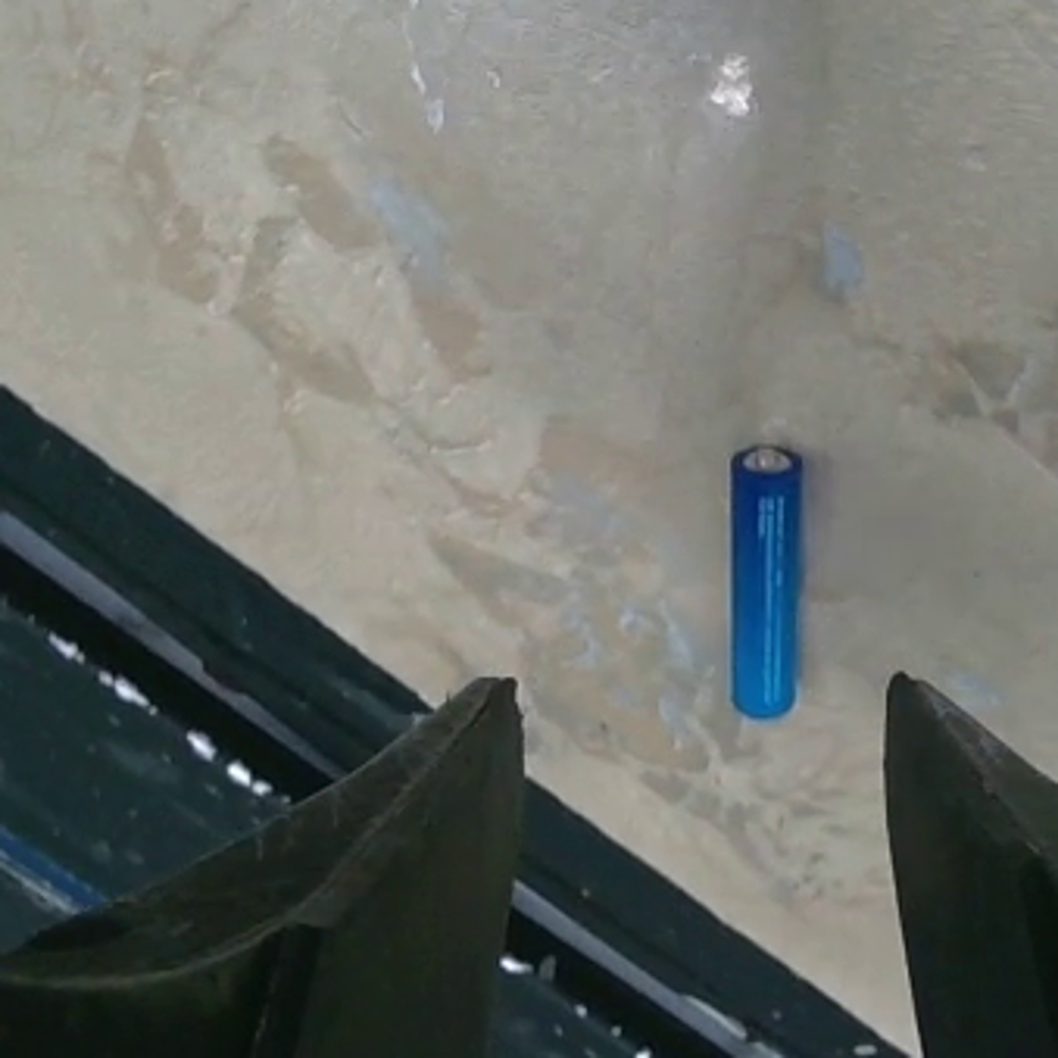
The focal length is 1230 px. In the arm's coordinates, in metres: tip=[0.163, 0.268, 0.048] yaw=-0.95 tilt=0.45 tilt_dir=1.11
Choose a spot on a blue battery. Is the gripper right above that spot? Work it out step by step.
Blue battery: pixel (766, 475)
Spot straight below the gripper: (758, 563)
Offset right in the image ≈ 0.000 m
Offset up in the image ≈ 0.014 m
Image right, in the arm's axes = (cos(yaw), sin(yaw)) = (cos(-0.95), sin(-0.95)) = (0.582, -0.813)
Image up, in the arm's axes = (-sin(yaw), cos(yaw)) = (0.813, 0.582)
Move = offset right × image right + offset up × image up = 0.000 × (0.582, -0.813) + 0.014 × (0.813, 0.582) = (0.011, 0.008) m
Target = tip + move = (0.163, 0.268) + (0.011, 0.008) = (0.174, 0.276) m
Distance to move = √(0.011² + 0.008²) = 0.014 m
Lined up (within 0.02 m)? 0.014 < 0.02, so yes
